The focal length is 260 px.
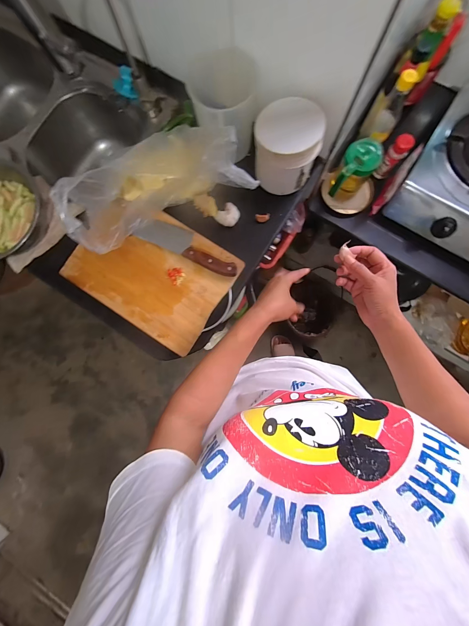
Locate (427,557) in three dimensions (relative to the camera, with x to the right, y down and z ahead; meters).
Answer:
(0.108, 0.136, 0.149)

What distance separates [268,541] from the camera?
0.17 meters

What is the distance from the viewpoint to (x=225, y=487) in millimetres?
202

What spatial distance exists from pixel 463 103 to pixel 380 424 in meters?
0.89

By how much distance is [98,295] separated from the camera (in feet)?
1.82

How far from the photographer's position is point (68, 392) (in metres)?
1.38

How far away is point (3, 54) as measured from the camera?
773 mm

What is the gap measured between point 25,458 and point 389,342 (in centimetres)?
190.2

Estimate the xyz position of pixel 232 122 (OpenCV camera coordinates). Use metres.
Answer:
(-0.005, -0.408, 0.542)

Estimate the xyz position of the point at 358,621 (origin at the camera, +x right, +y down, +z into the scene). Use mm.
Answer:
(61, 152, 132)

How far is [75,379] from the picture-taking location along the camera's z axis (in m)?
1.38

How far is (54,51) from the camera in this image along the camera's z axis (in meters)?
0.58

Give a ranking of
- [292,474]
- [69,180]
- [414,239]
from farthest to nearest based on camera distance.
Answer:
1. [414,239]
2. [69,180]
3. [292,474]

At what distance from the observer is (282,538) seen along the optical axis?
0.17 meters

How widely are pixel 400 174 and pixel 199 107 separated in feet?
1.66

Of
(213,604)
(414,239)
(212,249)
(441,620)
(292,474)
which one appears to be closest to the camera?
(441,620)

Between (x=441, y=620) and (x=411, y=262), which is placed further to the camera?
(x=411, y=262)

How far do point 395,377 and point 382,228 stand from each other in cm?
54.1

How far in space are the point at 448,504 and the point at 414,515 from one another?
23 mm

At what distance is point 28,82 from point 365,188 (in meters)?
1.16

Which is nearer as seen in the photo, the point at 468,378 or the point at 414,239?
the point at 414,239

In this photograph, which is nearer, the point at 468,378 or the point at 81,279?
the point at 81,279

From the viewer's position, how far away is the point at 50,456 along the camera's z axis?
1.45 m
